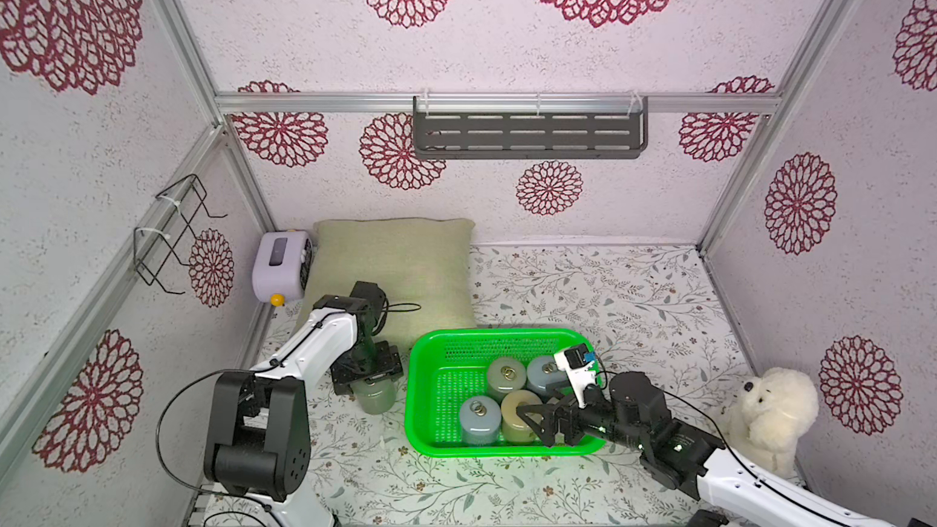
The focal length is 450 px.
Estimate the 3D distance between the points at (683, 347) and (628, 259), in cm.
29.1
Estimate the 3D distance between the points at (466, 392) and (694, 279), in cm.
67.6
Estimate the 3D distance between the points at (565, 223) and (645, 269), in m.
0.245
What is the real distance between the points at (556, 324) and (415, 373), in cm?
38.0
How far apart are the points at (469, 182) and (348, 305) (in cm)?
57.7
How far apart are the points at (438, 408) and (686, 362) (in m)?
0.564
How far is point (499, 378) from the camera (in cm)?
88.2
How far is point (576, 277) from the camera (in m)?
1.180
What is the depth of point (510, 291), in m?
1.146
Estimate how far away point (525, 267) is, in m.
1.205
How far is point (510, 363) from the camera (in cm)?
91.6
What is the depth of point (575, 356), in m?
0.684
